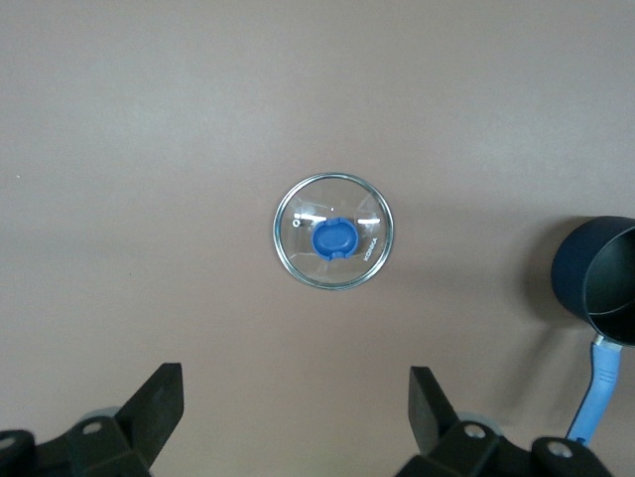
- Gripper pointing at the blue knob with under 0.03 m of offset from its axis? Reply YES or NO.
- NO
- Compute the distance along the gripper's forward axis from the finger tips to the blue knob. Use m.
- The blue knob lies ahead of the gripper tips, along the gripper axis, by 0.358 m.
